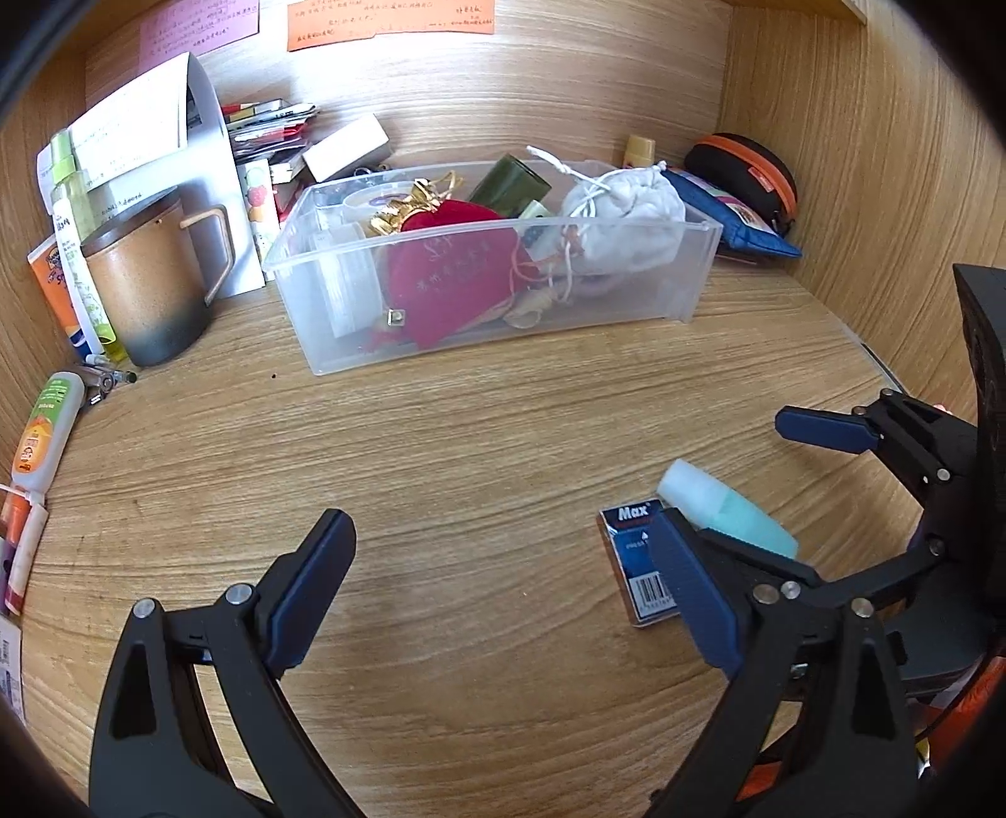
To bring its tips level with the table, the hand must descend 1.7 centimetres.
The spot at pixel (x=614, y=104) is 13.9 centimetres above the table.
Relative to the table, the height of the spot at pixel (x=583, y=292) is 2.8 centimetres.
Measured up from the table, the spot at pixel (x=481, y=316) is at 2.0 centimetres.
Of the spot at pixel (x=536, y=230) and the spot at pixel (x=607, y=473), the spot at pixel (x=536, y=230) is higher.
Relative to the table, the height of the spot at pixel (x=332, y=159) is 8.9 centimetres.
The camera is 13.6 centimetres above the table.
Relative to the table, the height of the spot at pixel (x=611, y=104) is 13.9 centimetres.
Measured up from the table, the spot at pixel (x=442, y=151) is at 7.1 centimetres.
